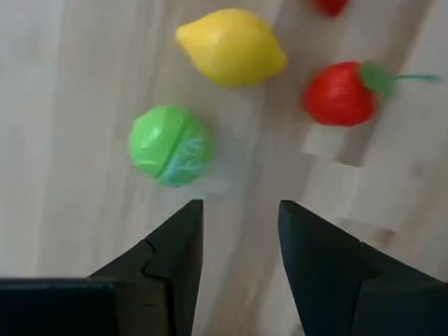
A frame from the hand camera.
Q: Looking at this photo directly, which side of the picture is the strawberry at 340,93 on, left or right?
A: right
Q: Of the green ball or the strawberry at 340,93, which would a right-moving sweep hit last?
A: the strawberry
